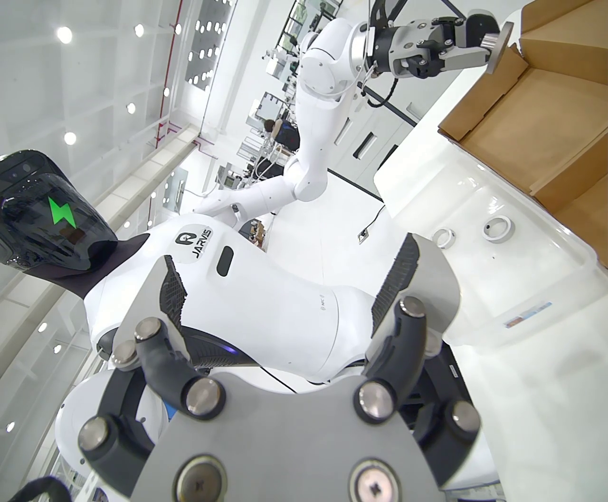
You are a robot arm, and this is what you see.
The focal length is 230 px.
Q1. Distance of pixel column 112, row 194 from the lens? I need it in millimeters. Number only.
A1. 3913

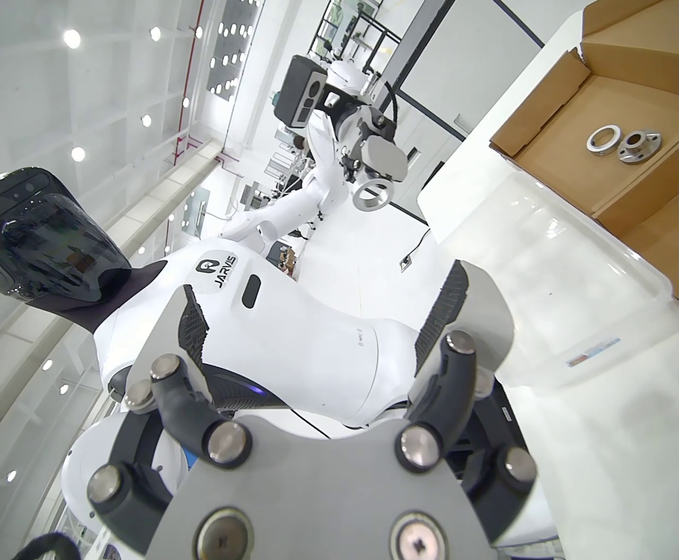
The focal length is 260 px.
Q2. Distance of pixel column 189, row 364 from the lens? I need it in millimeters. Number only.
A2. 82

